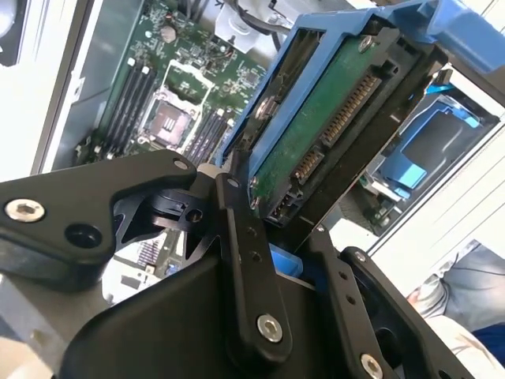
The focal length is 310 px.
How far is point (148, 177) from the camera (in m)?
0.09
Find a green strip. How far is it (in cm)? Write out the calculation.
Position in the image: (349, 63)
Opposite edges: (260, 197), (358, 51)
Size in pixels = sqrt((358 - 260)^2 + (197 - 51)^2) = 176 px
Actual size: about 6.2 cm
Depth = focal length * actual size / size in pixels = 310 * 6.2 / 176 = 10.9 cm
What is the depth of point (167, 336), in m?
0.06
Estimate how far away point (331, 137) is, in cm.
10.3
